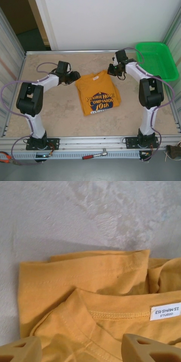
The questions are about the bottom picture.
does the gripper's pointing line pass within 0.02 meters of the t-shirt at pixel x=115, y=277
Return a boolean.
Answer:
False
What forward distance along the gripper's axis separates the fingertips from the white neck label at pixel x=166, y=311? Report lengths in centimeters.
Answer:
9.0 centimeters.
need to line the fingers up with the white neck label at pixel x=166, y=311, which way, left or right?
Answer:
Right.
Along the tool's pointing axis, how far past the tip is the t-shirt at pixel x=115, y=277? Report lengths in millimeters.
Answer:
91 millimeters.
